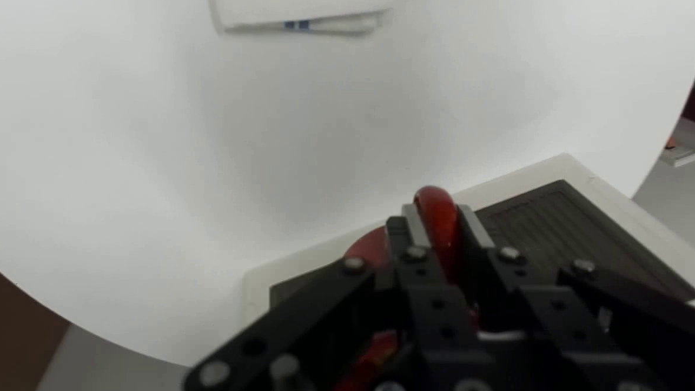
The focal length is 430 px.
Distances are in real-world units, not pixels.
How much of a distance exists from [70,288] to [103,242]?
96 mm

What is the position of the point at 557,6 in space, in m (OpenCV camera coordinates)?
(0.222, -0.201, 0.451)

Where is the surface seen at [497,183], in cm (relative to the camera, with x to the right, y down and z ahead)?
(19.3, -1.6, 55.0)

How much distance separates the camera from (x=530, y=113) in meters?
0.515

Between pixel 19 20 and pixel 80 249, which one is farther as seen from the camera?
pixel 80 249

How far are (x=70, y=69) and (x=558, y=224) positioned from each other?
1.719 feet

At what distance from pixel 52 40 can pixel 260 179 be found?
0.776 feet

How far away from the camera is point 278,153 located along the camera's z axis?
496 millimetres

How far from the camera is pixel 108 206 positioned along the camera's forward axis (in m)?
0.506

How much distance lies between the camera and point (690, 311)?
0.339 ft

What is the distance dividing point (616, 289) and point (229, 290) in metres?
0.549

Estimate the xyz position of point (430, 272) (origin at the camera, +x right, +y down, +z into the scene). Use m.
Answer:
(0.023, 0.021, 0.119)

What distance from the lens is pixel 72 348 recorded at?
108.2 centimetres

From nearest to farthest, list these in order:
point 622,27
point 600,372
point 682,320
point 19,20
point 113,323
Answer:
point 600,372 → point 682,320 → point 19,20 → point 622,27 → point 113,323

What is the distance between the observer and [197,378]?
81mm

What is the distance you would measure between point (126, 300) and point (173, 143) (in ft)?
0.827

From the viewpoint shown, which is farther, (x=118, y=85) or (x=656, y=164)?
(x=656, y=164)

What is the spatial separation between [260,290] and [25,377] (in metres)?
0.796

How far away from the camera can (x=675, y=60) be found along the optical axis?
501 millimetres

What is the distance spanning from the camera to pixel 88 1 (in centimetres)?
39.6

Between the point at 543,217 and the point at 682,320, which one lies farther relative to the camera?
the point at 543,217

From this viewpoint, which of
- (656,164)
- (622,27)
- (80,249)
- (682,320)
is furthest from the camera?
(656,164)

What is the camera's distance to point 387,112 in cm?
48.8
